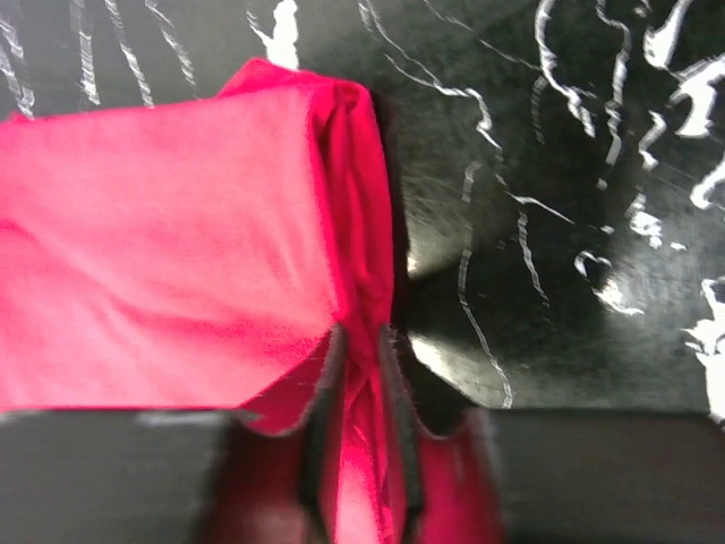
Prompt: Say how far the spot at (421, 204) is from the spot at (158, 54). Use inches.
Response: 4.8 in

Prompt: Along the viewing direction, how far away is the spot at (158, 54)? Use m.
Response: 0.171 m

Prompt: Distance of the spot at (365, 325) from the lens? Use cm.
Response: 14.4 cm

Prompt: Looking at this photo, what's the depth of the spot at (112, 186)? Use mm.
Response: 170 mm

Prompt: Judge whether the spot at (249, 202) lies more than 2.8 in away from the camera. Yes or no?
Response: Yes

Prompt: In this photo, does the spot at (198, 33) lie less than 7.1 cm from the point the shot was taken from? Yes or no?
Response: No

